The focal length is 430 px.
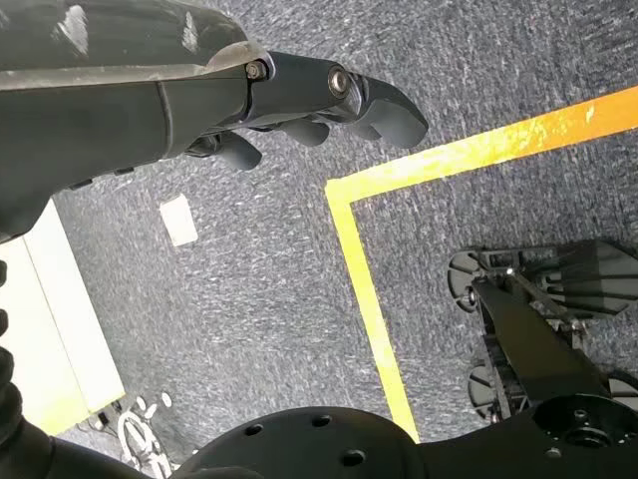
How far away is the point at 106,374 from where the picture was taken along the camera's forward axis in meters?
1.62

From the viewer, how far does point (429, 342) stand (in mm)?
755

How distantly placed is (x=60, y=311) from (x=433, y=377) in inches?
54.97

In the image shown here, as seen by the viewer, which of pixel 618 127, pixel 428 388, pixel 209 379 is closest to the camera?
pixel 618 127

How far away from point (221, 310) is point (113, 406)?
33.81 inches

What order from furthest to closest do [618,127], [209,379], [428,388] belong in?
[209,379] → [428,388] → [618,127]

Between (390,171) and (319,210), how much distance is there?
0.17m

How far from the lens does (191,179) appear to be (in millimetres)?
1090

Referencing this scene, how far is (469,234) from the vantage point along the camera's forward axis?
2.247 feet

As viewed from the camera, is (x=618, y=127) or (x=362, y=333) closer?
(x=618, y=127)

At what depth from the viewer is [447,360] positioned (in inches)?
29.10

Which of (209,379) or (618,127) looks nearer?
(618,127)

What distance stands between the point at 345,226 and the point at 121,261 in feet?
2.90

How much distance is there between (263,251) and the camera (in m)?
0.97

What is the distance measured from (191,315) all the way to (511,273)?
85.1 cm

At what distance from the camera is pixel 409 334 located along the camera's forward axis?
0.78m

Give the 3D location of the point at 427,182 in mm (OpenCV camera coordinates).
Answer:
(176, -94, 715)

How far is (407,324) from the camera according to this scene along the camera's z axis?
776 millimetres

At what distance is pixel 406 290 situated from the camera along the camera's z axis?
2.521ft

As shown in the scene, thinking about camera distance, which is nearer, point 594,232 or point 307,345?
point 594,232

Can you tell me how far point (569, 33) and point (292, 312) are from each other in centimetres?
68.8

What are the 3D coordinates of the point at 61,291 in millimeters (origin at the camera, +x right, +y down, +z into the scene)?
(-957, 194, 1560)

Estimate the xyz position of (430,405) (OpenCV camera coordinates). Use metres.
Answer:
(0.198, 0.296, 0.773)
